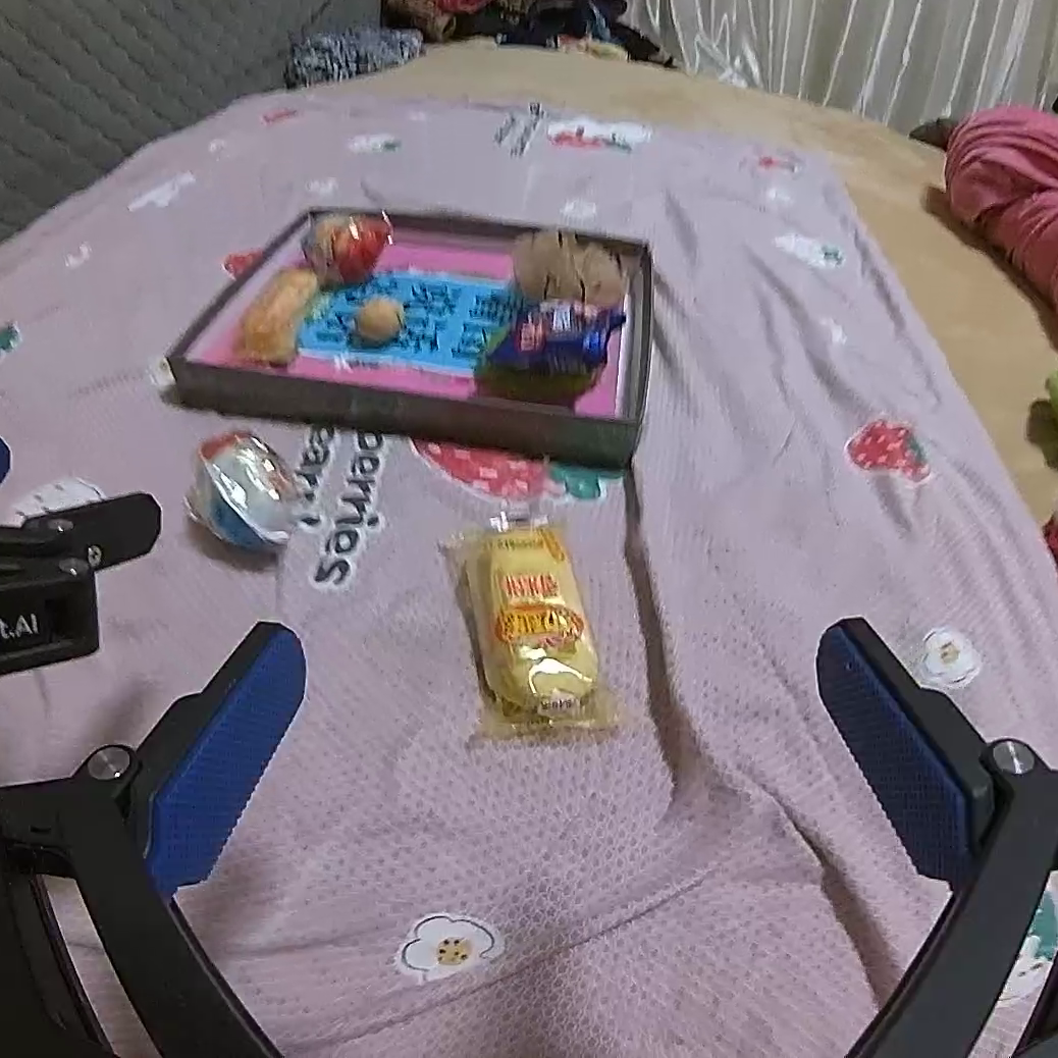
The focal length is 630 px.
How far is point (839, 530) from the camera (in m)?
0.318
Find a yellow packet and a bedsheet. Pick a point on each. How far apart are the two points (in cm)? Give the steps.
Yellow packet: at (517, 581), depth ≈ 24.9 cm
Bedsheet: at (703, 881), depth ≈ 18.7 cm
Gap across the image ≈ 12.7 cm
Depth gap = 24.9 − 18.7 = 6.2 cm
Distance = √(gap across the image² + depth gap²) = √(12.7² + 6.2²) = 14.1 cm
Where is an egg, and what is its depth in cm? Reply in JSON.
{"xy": [380, 319], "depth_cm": 39.8}
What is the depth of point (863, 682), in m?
0.096
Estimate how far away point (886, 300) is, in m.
0.534
